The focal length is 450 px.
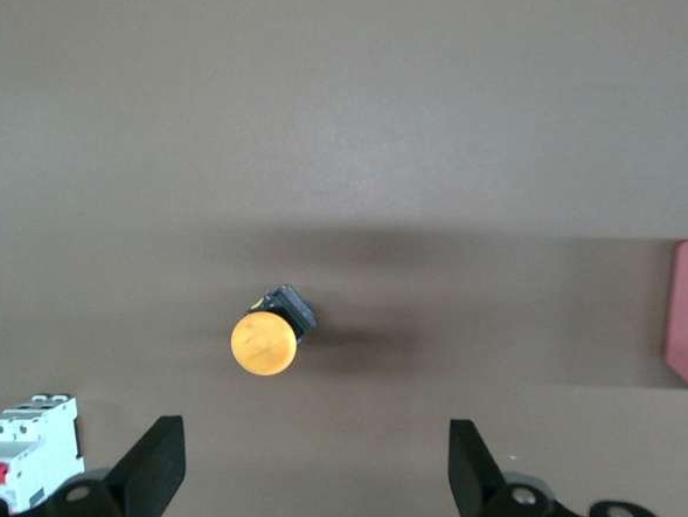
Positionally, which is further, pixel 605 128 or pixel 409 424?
pixel 409 424

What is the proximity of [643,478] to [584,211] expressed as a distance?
0.709ft

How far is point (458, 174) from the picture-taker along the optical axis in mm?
320

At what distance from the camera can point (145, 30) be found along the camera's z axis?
32.1 centimetres

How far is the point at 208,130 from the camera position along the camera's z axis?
327mm

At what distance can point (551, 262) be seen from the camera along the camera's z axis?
32.4 cm

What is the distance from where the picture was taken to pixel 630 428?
1.107 ft

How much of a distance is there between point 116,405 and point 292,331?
0.196 metres

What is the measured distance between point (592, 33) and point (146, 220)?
0.340 metres

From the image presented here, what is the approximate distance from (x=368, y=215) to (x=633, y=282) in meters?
0.199

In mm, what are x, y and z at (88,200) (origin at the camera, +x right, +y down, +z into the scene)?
(-192, -43, 341)

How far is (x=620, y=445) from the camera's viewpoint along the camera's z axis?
34.0cm

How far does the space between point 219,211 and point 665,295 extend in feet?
1.088

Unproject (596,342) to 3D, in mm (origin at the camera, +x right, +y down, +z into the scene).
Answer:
(188, 62, 330)

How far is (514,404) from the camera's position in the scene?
0.341m

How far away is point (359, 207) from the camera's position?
32.8 centimetres

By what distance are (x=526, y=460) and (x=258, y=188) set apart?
0.960ft

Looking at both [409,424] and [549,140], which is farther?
[409,424]

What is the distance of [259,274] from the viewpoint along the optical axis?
1.115 feet

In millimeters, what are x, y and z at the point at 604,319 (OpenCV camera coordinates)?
(192, 45, 328)

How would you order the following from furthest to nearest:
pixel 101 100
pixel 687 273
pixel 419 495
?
pixel 419 495 → pixel 101 100 → pixel 687 273

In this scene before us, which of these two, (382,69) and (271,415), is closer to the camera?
(382,69)

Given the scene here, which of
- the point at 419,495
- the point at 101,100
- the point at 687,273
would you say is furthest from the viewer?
the point at 419,495
